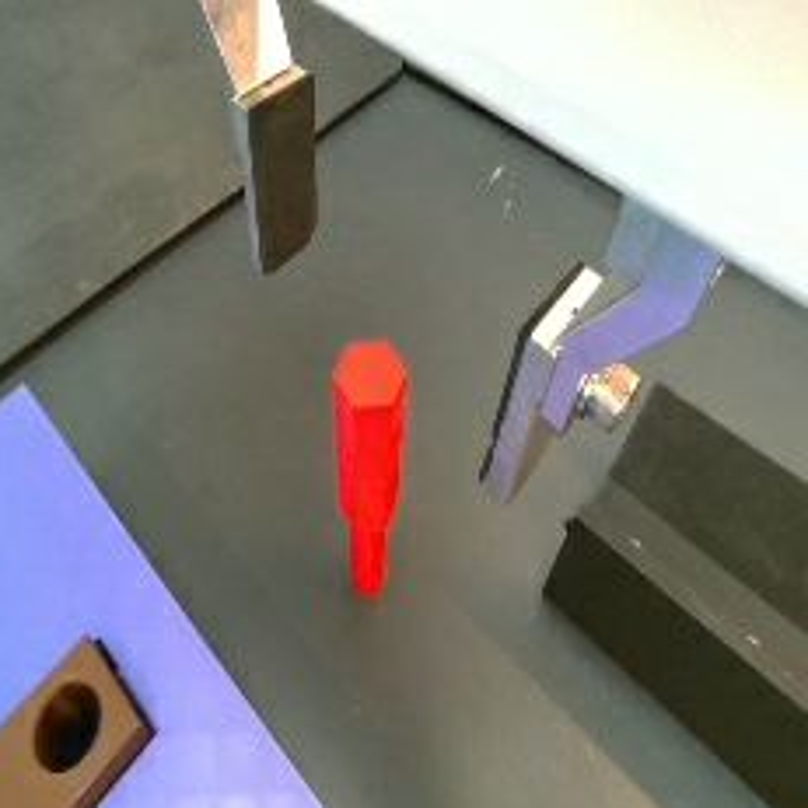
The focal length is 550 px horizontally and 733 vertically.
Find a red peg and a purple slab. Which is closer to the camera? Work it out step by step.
Red peg: at (372, 379), depth ≈ 16.5 cm
Purple slab: at (15, 554), depth ≈ 19.2 cm
Compare the depths: 16.5 < 19.2
Closer: red peg
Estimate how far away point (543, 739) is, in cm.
21.2
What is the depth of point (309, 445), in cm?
27.9
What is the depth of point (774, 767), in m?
0.188
